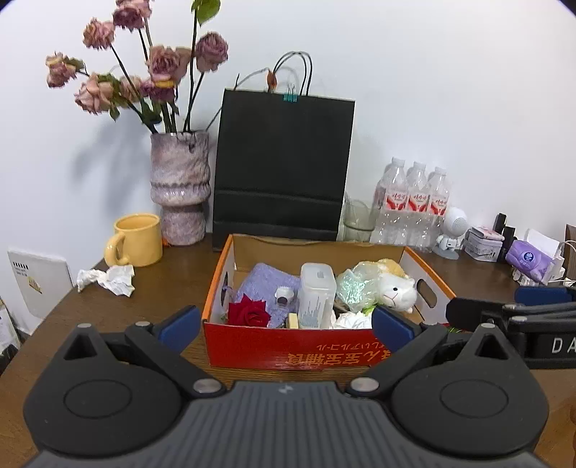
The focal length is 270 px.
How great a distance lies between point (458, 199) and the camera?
657 mm

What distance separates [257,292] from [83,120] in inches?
26.66

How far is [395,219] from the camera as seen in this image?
2.035 feet

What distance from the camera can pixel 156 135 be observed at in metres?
0.46

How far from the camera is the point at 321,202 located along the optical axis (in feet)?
1.73

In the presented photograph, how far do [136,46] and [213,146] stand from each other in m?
0.36

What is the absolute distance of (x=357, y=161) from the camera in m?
0.61

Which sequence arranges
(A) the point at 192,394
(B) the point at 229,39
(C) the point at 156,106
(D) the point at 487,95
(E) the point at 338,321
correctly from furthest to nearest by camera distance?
(D) the point at 487,95 > (B) the point at 229,39 > (C) the point at 156,106 > (E) the point at 338,321 > (A) the point at 192,394

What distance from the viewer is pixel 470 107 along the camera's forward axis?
54.8 centimetres

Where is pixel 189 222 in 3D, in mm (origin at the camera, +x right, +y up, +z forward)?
(-209, 40, 551)

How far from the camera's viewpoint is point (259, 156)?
498 mm

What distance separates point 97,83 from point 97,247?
53.3cm

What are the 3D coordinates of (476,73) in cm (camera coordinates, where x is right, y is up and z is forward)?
(53.5, 47.3, 50.4)

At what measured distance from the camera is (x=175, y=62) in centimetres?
33.1

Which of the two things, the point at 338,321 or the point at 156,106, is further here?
the point at 156,106

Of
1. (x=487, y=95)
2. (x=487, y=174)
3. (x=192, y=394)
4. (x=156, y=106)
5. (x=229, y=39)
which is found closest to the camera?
(x=192, y=394)

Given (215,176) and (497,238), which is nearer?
(215,176)

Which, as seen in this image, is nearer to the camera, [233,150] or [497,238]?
[233,150]

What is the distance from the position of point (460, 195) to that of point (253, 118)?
60.0 cm

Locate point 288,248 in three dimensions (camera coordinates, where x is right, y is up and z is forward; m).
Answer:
(0.002, -0.012, 0.476)

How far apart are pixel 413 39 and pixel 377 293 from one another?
62.6cm

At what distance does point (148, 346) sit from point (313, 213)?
48.2cm

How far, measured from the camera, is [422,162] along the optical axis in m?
0.61
